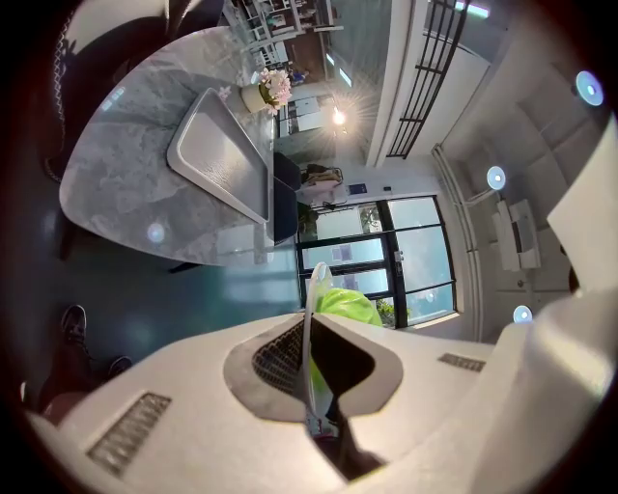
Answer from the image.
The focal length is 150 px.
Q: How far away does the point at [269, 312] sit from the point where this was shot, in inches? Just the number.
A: 80.6
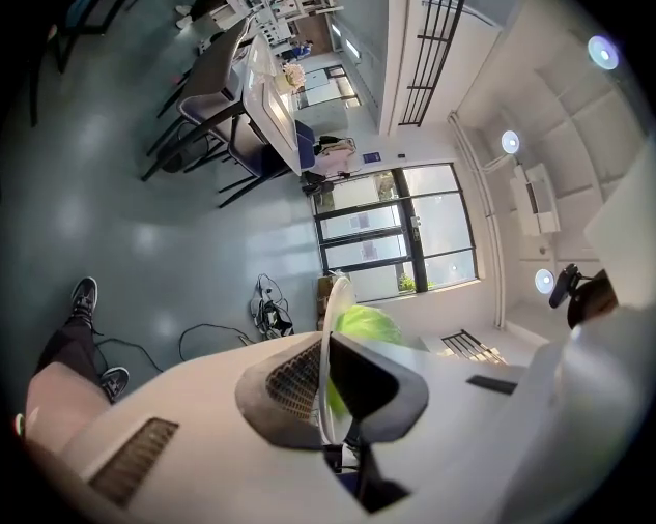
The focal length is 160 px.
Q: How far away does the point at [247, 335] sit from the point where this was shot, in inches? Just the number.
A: 48.0
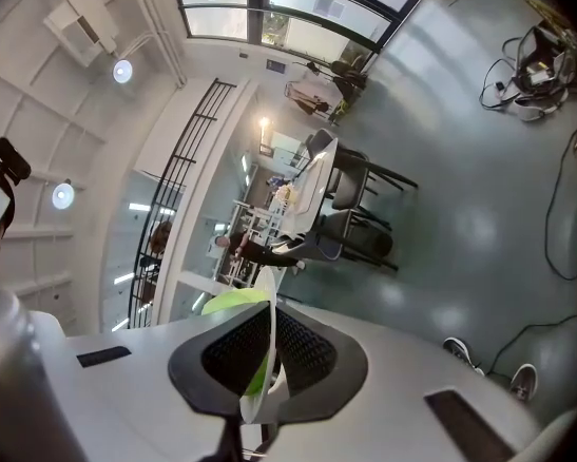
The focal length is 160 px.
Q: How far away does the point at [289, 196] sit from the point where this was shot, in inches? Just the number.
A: 58.8
